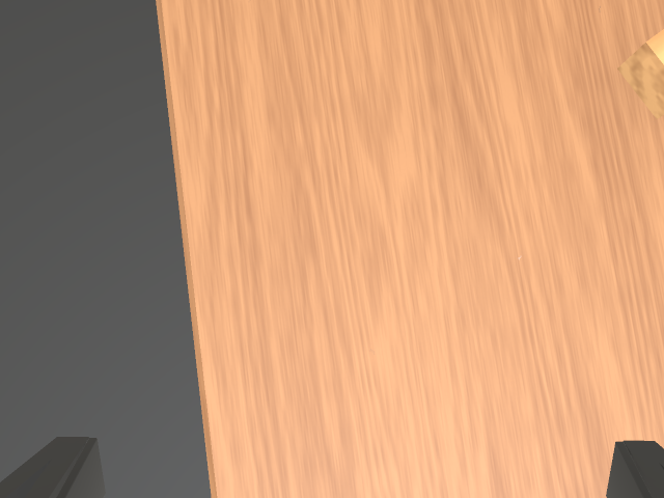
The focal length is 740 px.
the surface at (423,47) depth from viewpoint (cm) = 23.5
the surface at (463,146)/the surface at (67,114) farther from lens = surface at (67,114)
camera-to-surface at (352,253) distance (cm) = 22.5
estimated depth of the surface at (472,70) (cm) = 23.4
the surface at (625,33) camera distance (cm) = 23.7
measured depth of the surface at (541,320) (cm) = 22.4
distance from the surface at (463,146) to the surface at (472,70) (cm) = 2.6
